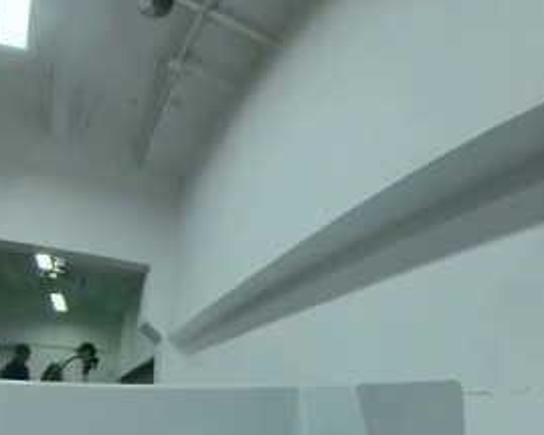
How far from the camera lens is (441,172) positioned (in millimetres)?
682

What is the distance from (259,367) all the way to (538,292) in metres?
1.159

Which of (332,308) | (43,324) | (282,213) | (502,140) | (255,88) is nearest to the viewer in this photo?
(502,140)

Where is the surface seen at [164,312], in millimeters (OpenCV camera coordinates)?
(-912, 740, 2443)

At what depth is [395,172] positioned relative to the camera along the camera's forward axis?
0.746 m

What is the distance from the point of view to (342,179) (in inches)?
36.54

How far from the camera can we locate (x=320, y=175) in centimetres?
104.0

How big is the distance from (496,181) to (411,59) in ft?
1.411

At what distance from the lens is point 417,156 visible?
703mm

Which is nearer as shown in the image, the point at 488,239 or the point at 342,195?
the point at 488,239

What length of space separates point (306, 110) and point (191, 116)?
59.72 inches

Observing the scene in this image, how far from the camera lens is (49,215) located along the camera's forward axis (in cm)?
238.1

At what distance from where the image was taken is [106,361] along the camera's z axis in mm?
5058

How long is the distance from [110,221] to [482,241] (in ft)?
8.939

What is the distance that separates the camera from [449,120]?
0.660 m

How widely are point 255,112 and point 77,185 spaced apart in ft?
5.834

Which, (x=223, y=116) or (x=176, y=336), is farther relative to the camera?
(x=223, y=116)

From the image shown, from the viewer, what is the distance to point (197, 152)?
2.864 meters

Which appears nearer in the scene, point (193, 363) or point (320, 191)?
point (320, 191)

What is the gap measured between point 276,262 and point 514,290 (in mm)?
787

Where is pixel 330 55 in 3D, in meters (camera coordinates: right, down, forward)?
(0.218, -0.675, 1.282)

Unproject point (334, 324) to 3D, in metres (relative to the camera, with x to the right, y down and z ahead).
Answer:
(0.208, 0.350, 0.963)

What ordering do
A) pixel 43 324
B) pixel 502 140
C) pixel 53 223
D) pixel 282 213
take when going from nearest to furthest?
1. pixel 502 140
2. pixel 282 213
3. pixel 53 223
4. pixel 43 324
